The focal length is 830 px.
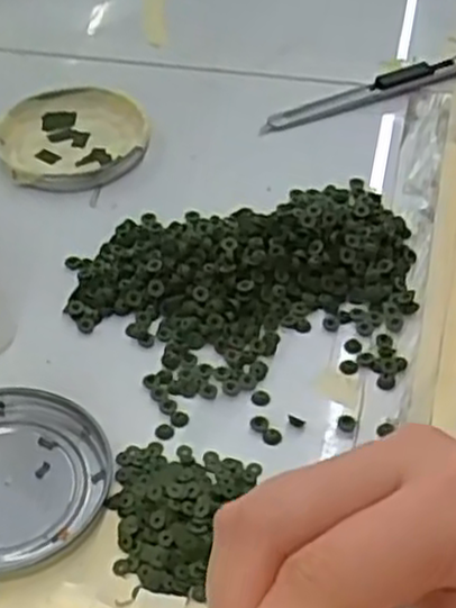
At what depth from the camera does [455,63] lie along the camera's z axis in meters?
0.501

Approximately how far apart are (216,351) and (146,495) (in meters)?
0.077

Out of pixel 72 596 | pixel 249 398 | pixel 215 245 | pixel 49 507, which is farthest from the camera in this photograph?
pixel 215 245

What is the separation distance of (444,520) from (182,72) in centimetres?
39.1

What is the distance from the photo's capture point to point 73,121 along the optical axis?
1.542ft

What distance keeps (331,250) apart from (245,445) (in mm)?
104

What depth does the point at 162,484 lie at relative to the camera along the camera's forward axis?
292mm

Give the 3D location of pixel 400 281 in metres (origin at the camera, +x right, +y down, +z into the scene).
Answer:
(0.075, -0.008, 0.374)

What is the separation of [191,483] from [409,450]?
0.118 meters

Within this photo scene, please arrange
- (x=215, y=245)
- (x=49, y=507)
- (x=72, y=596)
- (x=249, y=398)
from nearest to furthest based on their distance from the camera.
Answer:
(x=72, y=596), (x=49, y=507), (x=249, y=398), (x=215, y=245)

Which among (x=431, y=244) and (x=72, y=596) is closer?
(x=72, y=596)

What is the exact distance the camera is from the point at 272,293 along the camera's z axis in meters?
0.364

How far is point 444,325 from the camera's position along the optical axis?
0.350 meters

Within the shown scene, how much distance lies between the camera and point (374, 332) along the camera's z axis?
0.355 metres

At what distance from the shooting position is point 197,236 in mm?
374

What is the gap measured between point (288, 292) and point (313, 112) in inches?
5.59

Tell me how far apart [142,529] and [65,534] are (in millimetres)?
28

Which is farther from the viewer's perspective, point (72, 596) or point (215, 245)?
point (215, 245)

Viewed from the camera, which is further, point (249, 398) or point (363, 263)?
point (363, 263)

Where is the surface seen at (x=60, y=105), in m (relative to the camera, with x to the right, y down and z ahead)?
(-0.093, -0.107, 0.477)

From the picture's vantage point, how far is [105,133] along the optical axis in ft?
1.527

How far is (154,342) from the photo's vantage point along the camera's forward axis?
1.150ft

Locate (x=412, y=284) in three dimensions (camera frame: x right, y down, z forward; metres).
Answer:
(0.081, -0.007, 0.378)
